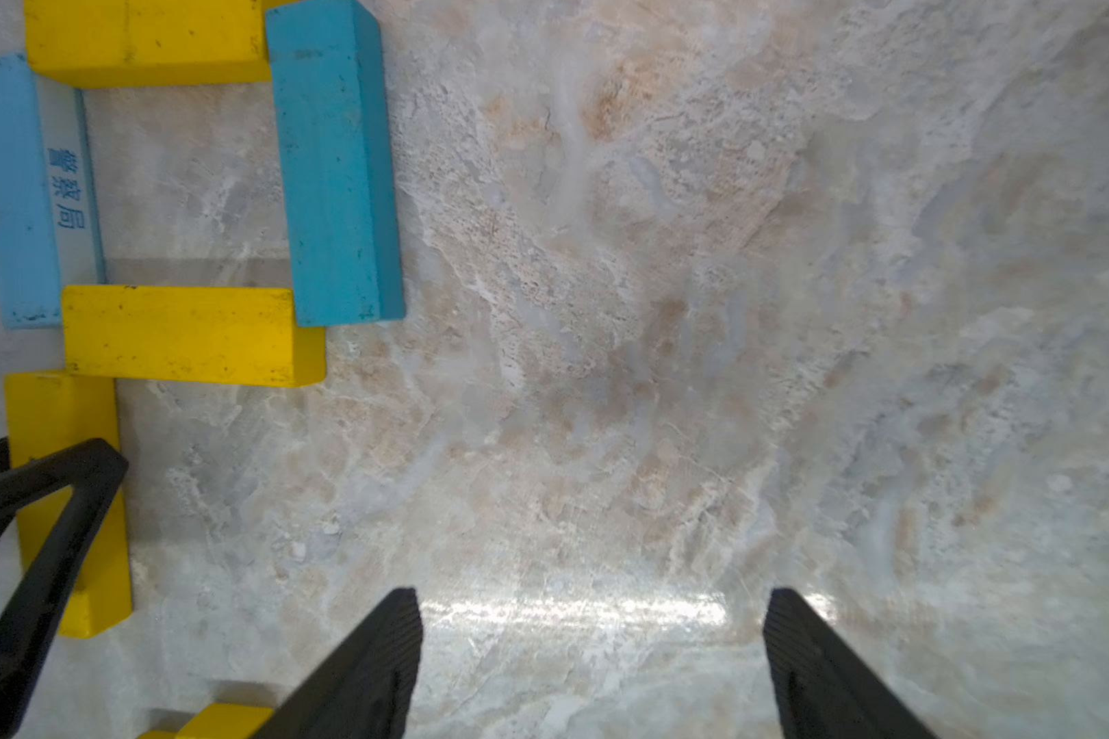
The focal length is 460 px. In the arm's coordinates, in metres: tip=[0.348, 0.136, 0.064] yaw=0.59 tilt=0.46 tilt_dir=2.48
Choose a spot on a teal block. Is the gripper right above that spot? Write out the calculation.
Teal block: at (322, 35)
Going straight down, the gripper lands at: (627, 517)
Offset right in the image ≈ -0.089 m
Offset up in the image ≈ 0.137 m
Image right, in the arm's axes = (cos(yaw), sin(yaw)) = (cos(0.59), sin(0.59)) = (0.831, 0.556)
Image up, in the arm's axes = (-sin(yaw), cos(yaw)) = (-0.556, 0.831)
Move = offset right × image right + offset up × image up = -0.089 × (0.831, 0.556) + 0.137 × (-0.556, 0.831) = (-0.150, 0.064) m
New position = tip + move = (0.348, 0.136) + (-0.150, 0.064) = (0.198, 0.200) m
Distance to move = √((-0.150)² + 0.064²) = 0.163 m
Lined up (within 0.02 m)? 0.163 ≥ 0.02, so no
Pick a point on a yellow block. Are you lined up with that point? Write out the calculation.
Yellow block: at (181, 334)
Going straight down, the gripper lands at: (627, 517)
Offset right in the image ≈ -0.146 m
Offset up in the image ≈ 0.053 m
Image right, in the arm's axes = (cos(yaw), sin(yaw)) = (cos(0.59), sin(0.59)) = (0.831, 0.556)
Image up, in the arm's axes = (-sin(yaw), cos(yaw)) = (-0.556, 0.831)
Move = offset right × image right + offset up × image up = -0.146 × (0.831, 0.556) + 0.053 × (-0.556, 0.831) = (-0.151, -0.037) m
New position = tip + move = (0.348, 0.136) + (-0.151, -0.037) = (0.197, 0.099) m
Distance to move = √((-0.151)² + (-0.037)²) = 0.155 m
Lined up (within 0.02 m)? 0.155 ≥ 0.02, so no
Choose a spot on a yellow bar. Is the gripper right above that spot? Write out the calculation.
Yellow bar: at (58, 406)
Going straight down, the gripper lands at: (627, 517)
Offset right in the image ≈ -0.199 m
Offset up in the image ≈ 0.030 m
Image right, in the arm's axes = (cos(yaw), sin(yaw)) = (cos(0.59), sin(0.59)) = (0.831, 0.556)
Image up, in the arm's axes = (-sin(yaw), cos(yaw)) = (-0.556, 0.831)
Move = offset right × image right + offset up × image up = -0.199 × (0.831, 0.556) + 0.030 × (-0.556, 0.831) = (-0.182, -0.086) m
New position = tip + move = (0.348, 0.136) + (-0.182, -0.086) = (0.166, 0.050) m
Distance to move = √((-0.182)² + (-0.086)²) = 0.201 m
Lined up (within 0.02 m)? 0.201 ≥ 0.02, so no
